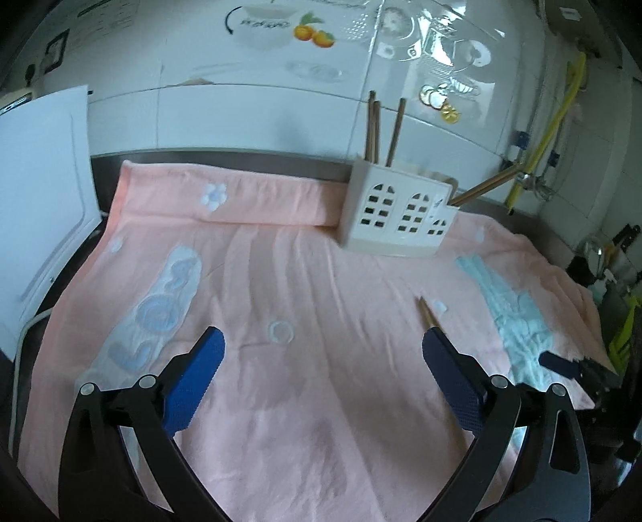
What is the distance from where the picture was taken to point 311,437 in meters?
0.16

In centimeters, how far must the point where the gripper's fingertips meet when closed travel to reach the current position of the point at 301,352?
11.5

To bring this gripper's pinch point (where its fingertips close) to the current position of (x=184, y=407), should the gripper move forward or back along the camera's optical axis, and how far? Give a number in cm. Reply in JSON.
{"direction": "back", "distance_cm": 6.5}

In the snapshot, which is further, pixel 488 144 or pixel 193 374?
pixel 488 144

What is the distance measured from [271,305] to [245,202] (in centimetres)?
18.4

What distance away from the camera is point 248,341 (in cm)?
22.6

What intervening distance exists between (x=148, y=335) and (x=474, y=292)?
47.1cm

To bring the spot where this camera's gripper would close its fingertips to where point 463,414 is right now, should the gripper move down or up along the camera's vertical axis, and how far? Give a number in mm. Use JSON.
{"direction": "down", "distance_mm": 20}

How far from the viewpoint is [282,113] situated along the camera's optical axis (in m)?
0.33

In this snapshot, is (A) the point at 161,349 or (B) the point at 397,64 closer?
(A) the point at 161,349

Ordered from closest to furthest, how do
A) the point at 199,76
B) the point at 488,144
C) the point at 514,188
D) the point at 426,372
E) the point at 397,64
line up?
the point at 426,372
the point at 199,76
the point at 397,64
the point at 488,144
the point at 514,188

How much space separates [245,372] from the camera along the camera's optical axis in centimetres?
20.0

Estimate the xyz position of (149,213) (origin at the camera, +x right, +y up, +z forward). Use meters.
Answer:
(-0.283, 0.076, 0.325)

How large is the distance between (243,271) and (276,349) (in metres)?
0.12

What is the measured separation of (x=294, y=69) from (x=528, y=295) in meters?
0.61

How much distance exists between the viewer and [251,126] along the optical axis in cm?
33.6

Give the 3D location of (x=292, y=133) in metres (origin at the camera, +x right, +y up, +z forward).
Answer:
(-0.049, 0.201, 0.355)

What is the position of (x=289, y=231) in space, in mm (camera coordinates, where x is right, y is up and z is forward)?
(-55, 46, 392)

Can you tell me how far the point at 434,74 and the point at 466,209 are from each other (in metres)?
0.29

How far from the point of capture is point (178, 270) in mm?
277

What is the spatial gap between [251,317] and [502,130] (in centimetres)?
59.2

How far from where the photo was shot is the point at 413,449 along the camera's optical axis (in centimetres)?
16.1

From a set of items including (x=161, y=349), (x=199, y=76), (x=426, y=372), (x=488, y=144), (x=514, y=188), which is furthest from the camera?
(x=514, y=188)

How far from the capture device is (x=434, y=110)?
1.153ft

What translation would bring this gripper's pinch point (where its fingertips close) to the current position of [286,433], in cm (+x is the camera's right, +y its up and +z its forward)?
(-3.0, -10.5, 3.2)

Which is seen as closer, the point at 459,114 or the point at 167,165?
the point at 167,165

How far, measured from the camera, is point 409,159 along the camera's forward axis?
16.17 inches
